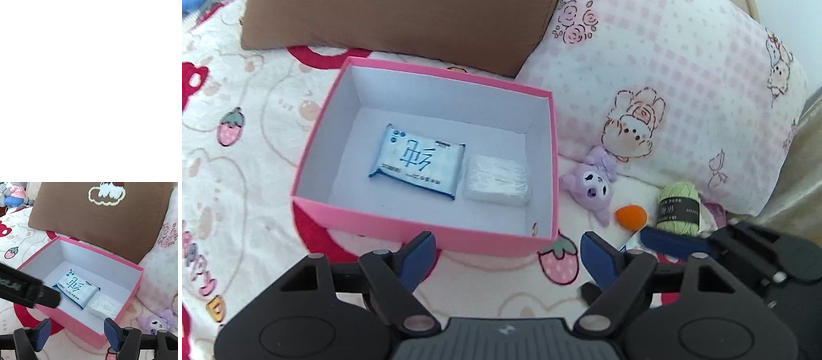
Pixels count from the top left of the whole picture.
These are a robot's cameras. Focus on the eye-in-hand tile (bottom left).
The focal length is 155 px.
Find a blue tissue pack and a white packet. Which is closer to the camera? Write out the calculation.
Blue tissue pack: at (76, 289), depth ≈ 41.9 cm
White packet: at (104, 306), depth ≈ 37.3 cm
Depths: 37.3 < 41.9
Answer: white packet
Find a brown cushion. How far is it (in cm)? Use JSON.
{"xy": [99, 210], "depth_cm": 43.8}
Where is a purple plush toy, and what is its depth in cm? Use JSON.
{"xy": [157, 323], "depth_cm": 31.4}
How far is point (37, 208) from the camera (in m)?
0.620
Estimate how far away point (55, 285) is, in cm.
44.0
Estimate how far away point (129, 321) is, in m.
0.364
